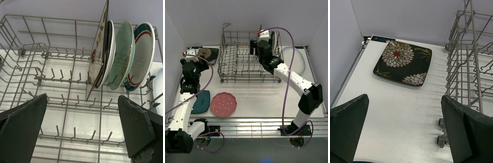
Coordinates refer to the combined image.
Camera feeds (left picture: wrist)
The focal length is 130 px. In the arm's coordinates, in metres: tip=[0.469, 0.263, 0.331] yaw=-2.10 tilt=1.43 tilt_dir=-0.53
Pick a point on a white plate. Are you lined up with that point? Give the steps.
White plate: at (112, 47)
Going straight down, the gripper lands at: (86, 139)
Offset right in the image ≈ 0.060 m
Offset up in the image ≈ 0.161 m
Image right, in the arm's axes = (cos(yaw), sin(yaw)) = (cos(-2.10), sin(-2.10)) = (-0.505, -0.863)
Image up, in the arm's axes = (-sin(yaw), cos(yaw)) = (0.863, -0.505)
Move = offset right × image right + offset up × image up = 0.060 × (-0.505, -0.863) + 0.161 × (0.863, -0.505) = (0.109, -0.133) m
Goal = tip + move = (0.469, 0.263) + (0.109, -0.133) = (0.578, 0.130) m
Distance to move = √(0.109² + (-0.133)²) = 0.172 m
Lined up (within 0.02 m)? 0.172 ≥ 0.02, so no
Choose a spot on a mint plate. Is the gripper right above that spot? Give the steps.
Mint plate: at (123, 54)
Going straight down, the gripper lands at: (86, 139)
Offset right in the image ≈ 0.102 m
Offset up in the image ≈ 0.195 m
Image right, in the arm's axes = (cos(yaw), sin(yaw)) = (cos(-2.10), sin(-2.10)) = (-0.505, -0.863)
Image up, in the arm's axes = (-sin(yaw), cos(yaw)) = (0.863, -0.505)
Move = offset right × image right + offset up × image up = 0.102 × (-0.505, -0.863) + 0.195 × (0.863, -0.505) = (0.117, -0.187) m
Goal = tip + move = (0.469, 0.263) + (0.117, -0.187) = (0.586, 0.076) m
Distance to move = √(0.117² + (-0.187)²) = 0.221 m
Lined up (within 0.02 m)? 0.221 ≥ 0.02, so no
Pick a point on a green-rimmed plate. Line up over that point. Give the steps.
Green-rimmed plate: at (142, 51)
Going straight down, the gripper lands at: (86, 139)
Offset right in the image ≈ 0.157 m
Offset up in the image ≈ 0.207 m
Image right, in the arm's axes = (cos(yaw), sin(yaw)) = (cos(-2.10), sin(-2.10)) = (-0.505, -0.863)
Image up, in the arm's axes = (-sin(yaw), cos(yaw)) = (0.863, -0.505)
Move = offset right × image right + offset up × image up = 0.157 × (-0.505, -0.863) + 0.207 × (0.863, -0.505) = (0.099, -0.240) m
Goal = tip + move = (0.469, 0.263) + (0.099, -0.240) = (0.568, 0.023) m
Distance to move = √(0.099² + (-0.240)²) = 0.260 m
Lined up before the move (within 0.02 m)? 0.260 ≥ 0.02, so no
